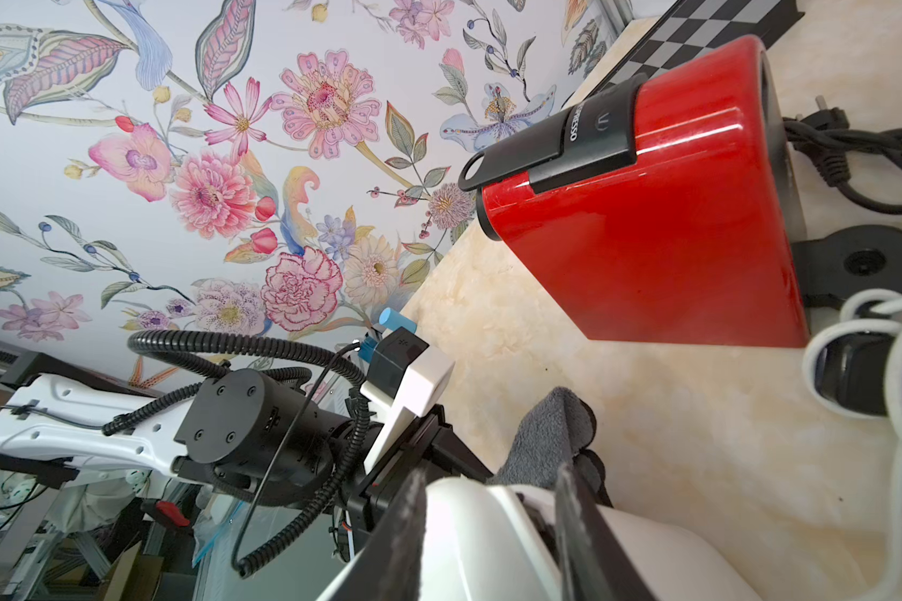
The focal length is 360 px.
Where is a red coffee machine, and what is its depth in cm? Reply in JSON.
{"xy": [638, 199], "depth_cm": 21.2}
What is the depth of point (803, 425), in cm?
24.2
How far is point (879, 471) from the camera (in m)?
0.211
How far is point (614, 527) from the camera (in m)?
0.175
